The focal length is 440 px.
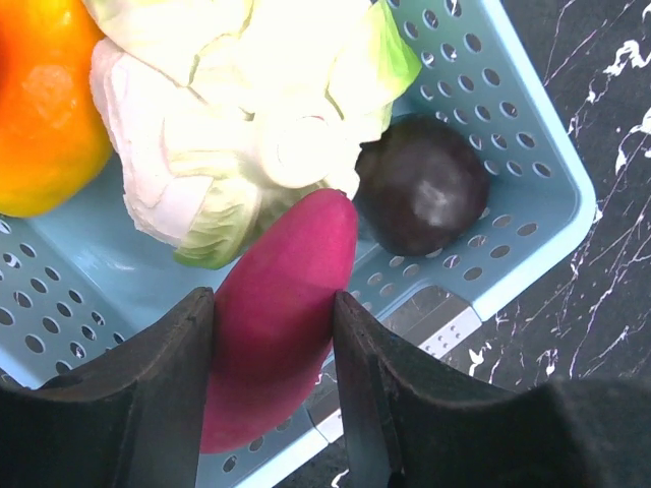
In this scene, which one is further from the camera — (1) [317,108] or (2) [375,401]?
(1) [317,108]

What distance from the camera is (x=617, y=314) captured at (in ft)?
1.018

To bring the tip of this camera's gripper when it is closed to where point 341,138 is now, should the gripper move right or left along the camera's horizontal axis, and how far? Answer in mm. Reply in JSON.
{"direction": "right", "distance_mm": 24}

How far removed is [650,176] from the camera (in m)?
0.291

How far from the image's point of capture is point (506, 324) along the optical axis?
290mm

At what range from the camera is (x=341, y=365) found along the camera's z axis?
0.122m

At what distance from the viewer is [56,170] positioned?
16.3cm

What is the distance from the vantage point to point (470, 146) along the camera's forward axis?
20.5cm

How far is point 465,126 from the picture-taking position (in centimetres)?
20.1

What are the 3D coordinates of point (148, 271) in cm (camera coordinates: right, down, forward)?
(-9.3, 1.5, 22.2)

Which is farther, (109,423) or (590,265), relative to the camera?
(590,265)

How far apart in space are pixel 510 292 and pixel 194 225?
0.125 m

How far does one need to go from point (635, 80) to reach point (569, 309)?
0.463ft

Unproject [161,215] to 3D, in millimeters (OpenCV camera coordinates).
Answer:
(-57, -10, 146)

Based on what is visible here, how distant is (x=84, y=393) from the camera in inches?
2.31

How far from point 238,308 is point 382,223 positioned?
9.4cm

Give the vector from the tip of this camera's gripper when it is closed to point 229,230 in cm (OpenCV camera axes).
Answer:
(-1.7, -2.4, 0.9)

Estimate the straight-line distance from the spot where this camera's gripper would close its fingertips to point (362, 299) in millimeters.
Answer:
83

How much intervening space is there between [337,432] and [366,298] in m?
0.068

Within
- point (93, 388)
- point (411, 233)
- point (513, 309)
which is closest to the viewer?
point (93, 388)

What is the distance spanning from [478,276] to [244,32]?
0.129 metres

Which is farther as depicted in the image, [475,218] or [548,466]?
[475,218]

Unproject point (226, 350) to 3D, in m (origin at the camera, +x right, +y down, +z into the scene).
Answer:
(-0.030, 0.032, 0.129)

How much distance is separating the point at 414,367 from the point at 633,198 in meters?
0.276

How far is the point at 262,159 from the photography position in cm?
14.2

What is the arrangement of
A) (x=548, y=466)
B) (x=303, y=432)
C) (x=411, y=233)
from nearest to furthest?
(x=548, y=466), (x=303, y=432), (x=411, y=233)

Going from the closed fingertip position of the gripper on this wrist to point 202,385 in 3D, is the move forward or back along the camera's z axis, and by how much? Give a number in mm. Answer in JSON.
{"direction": "back", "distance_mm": 29}
